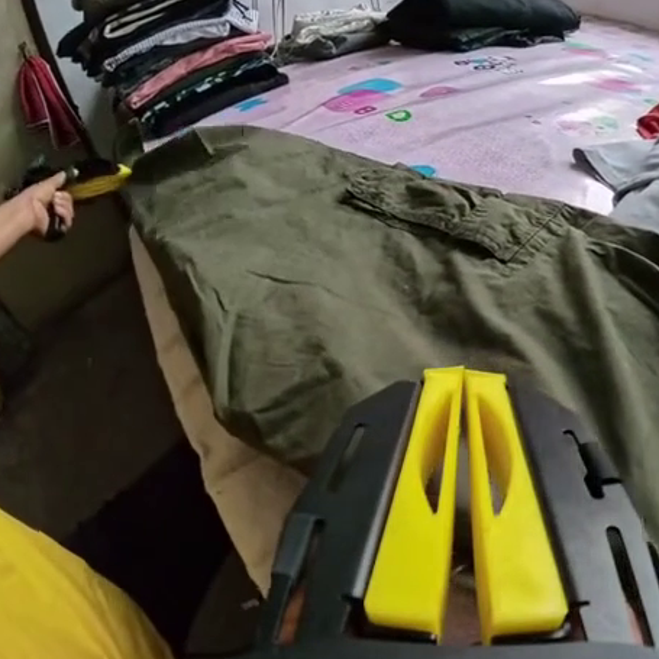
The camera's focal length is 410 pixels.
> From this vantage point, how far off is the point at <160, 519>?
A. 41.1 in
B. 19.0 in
B.
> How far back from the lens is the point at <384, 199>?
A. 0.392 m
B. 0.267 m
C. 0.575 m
A.
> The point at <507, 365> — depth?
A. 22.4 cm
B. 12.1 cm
A.
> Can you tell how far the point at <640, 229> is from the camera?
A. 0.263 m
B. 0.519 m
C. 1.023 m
A.
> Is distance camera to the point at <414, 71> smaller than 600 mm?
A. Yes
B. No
B.
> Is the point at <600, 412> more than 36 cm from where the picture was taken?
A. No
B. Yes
A.
